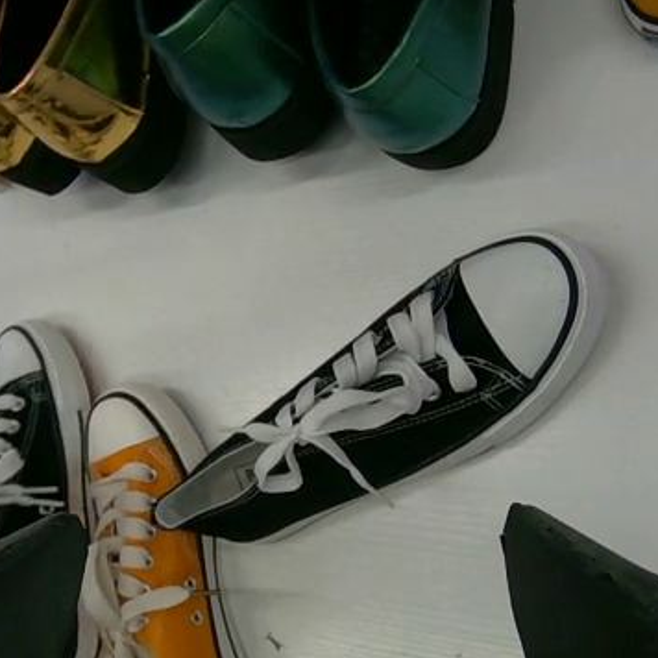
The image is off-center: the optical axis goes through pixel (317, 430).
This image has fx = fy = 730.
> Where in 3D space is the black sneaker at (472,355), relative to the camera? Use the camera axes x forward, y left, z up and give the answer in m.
0.348, -0.073, 0.036
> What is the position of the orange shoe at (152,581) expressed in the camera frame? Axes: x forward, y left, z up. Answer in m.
0.414, 0.094, -0.085
